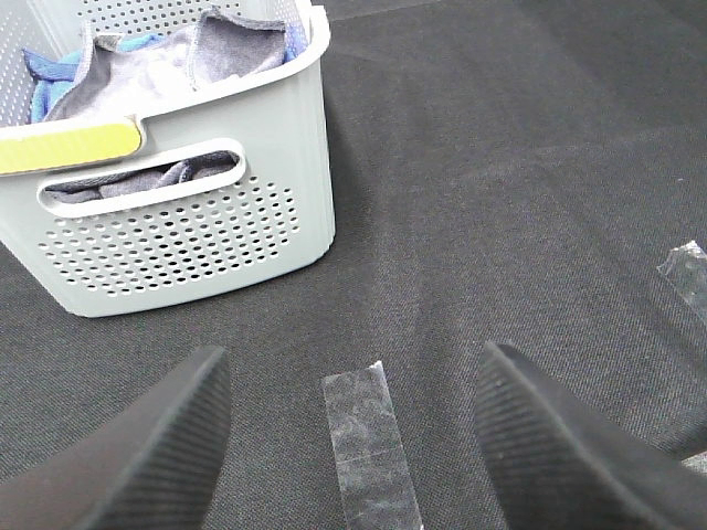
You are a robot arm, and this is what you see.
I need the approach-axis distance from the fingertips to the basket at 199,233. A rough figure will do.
253 mm
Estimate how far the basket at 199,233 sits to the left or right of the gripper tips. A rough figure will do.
left 101 mm
